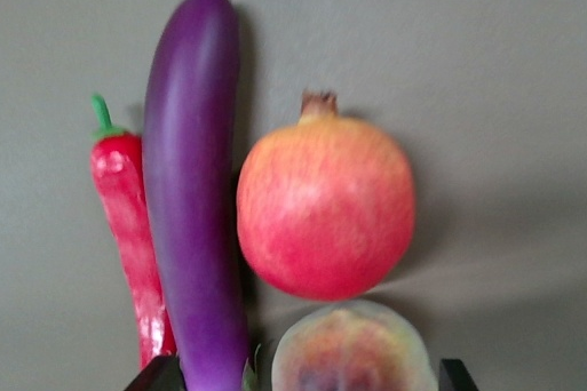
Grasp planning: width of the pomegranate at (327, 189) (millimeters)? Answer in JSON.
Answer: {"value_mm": 74}
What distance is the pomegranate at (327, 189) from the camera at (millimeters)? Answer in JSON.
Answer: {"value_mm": 160}
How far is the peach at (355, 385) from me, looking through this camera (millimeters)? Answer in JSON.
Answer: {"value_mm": 172}
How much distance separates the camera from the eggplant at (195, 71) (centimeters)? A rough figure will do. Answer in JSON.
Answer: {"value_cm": 19}
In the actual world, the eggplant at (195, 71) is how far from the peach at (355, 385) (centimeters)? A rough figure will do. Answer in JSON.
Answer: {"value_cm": 15}
